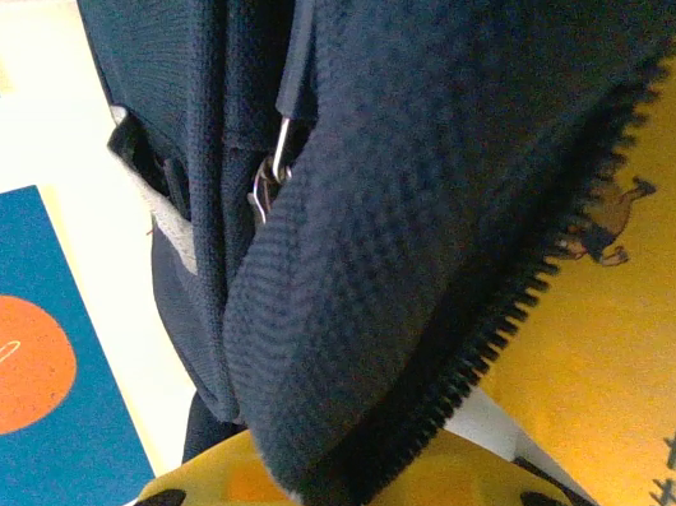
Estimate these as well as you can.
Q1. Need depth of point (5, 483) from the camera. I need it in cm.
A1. 57.8 cm

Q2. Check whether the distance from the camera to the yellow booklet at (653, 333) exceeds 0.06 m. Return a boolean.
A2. True

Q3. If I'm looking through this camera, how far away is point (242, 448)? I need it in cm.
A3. 7.4 cm

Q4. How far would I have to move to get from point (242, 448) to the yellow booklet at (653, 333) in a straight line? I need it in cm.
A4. 7.7 cm

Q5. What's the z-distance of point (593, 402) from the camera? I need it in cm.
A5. 11.1 cm

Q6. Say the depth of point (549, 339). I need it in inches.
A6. 4.6 in

